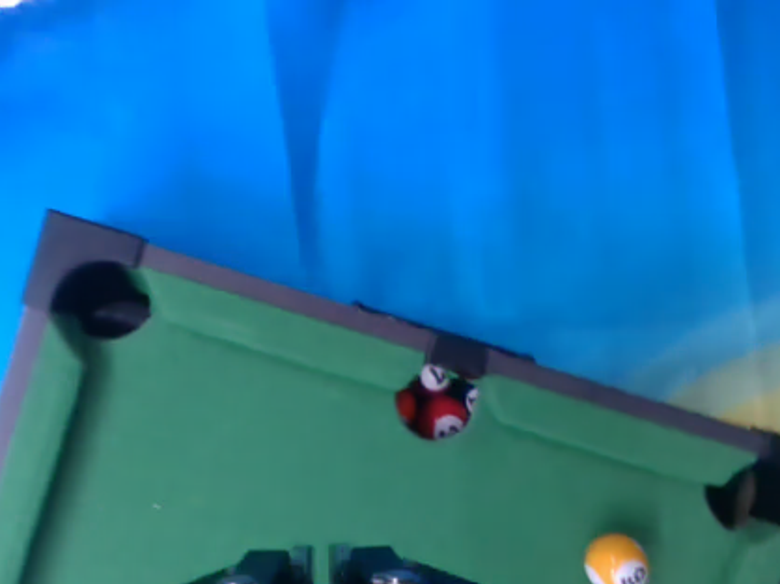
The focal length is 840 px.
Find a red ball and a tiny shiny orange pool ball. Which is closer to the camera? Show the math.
Red ball: pixel (443, 418), depth ~ 39.0 cm
Tiny shiny orange pool ball: pixel (616, 568), depth ~ 35.0 cm
Depths: 35.0 < 39.0
Closer to the camera: tiny shiny orange pool ball
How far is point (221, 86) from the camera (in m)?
0.401
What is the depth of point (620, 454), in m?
0.355
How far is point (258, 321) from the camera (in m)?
0.340
